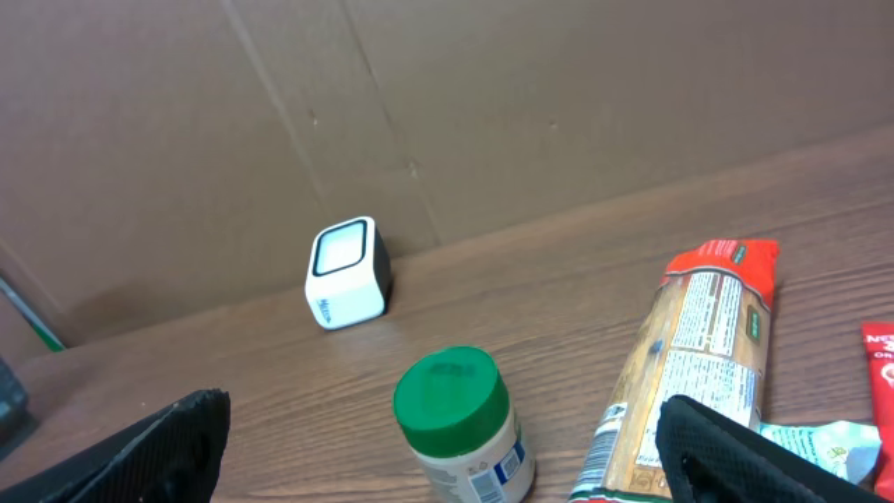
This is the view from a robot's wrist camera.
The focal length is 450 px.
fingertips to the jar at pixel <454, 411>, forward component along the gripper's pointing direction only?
11.2 centimetres
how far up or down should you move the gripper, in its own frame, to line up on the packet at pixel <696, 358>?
9.3 centimetres down
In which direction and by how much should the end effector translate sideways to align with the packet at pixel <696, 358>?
14.4 centimetres to the right
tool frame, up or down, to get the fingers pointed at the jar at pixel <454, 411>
down
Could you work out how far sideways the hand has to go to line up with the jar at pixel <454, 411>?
0.5 centimetres to the right
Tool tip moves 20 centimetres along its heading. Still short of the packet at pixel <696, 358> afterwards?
no
